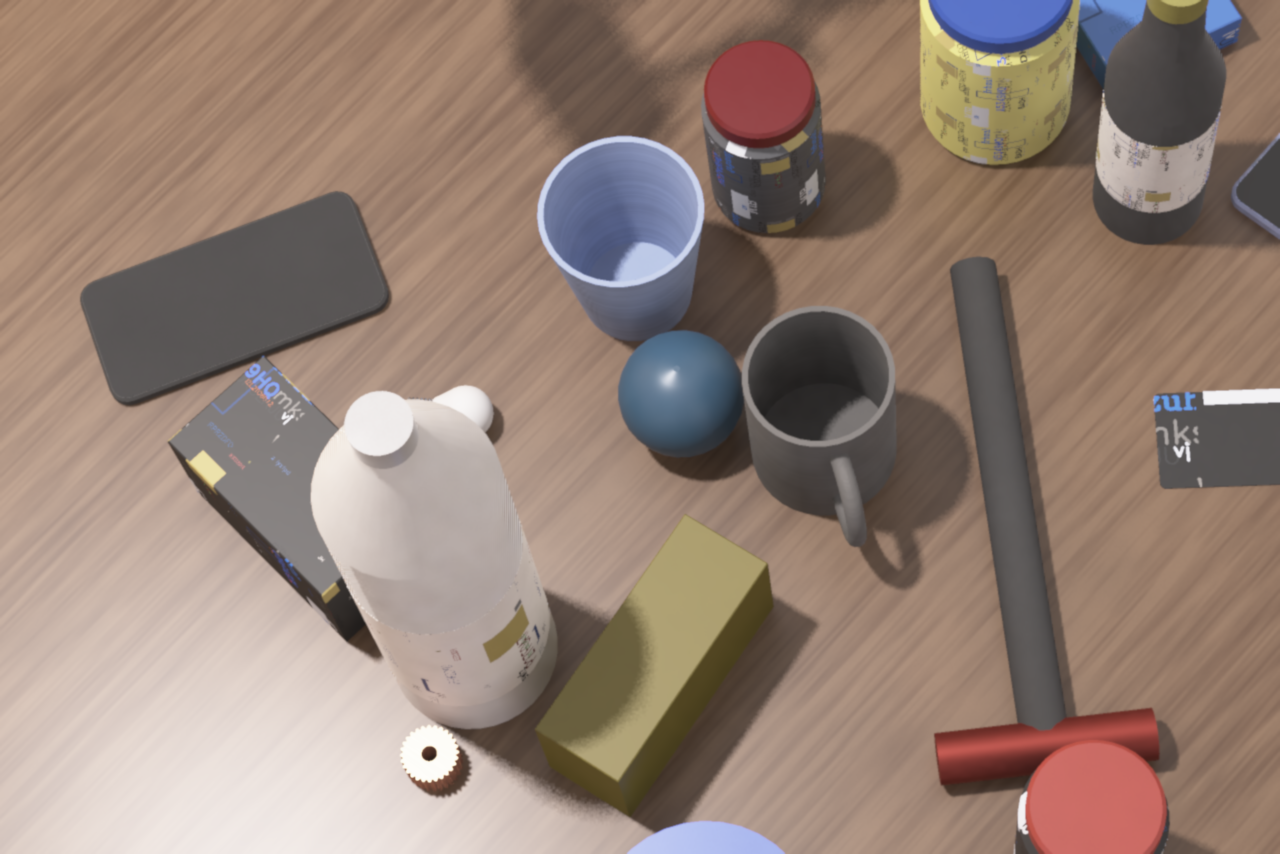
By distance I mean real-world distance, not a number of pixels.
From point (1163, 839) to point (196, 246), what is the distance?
630 millimetres

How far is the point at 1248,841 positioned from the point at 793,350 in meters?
0.339

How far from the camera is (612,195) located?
5.472ft

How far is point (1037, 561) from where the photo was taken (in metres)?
1.602

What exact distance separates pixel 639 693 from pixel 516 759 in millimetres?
98

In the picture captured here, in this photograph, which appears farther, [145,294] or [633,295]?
[145,294]

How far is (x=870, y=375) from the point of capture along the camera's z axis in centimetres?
163.0

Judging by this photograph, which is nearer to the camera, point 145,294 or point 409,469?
point 409,469

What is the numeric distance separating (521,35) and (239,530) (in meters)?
0.334

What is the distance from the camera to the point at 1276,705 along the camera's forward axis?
1585mm

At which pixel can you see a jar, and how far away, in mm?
(764, 136), 1605 mm

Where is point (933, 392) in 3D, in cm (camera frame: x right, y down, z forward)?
(15.7, -1.8, 166.5)

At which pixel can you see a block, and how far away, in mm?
(656, 665), 1549 mm

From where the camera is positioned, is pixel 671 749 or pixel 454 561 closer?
pixel 454 561

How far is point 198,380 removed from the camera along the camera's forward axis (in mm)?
1702

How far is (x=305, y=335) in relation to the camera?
170.1cm

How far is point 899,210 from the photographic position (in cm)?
170.7

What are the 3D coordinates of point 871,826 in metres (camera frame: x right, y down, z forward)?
(0.117, 0.202, 1.578)

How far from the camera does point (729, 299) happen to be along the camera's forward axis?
1.696m
